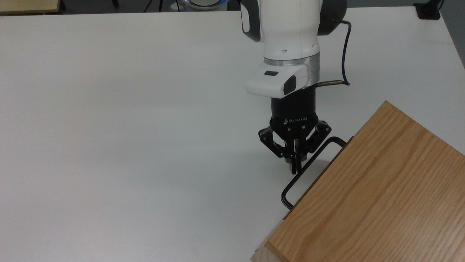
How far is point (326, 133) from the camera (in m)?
0.572
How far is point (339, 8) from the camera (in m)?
0.540
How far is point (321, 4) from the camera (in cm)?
53.4
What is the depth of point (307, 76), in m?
0.494
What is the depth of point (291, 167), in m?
0.605
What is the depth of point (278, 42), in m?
0.477
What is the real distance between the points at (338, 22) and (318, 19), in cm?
10.9
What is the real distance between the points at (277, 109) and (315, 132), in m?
0.101
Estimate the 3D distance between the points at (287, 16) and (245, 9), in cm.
10.5
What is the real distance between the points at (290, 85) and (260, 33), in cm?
11.0
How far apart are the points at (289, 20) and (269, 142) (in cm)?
21.1
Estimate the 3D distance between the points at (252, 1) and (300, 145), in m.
0.254
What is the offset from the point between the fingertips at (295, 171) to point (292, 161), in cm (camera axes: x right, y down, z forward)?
-0.9, -2.2, -2.4
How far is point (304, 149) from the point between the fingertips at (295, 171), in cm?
5.8
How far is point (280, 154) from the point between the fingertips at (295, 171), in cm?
6.0
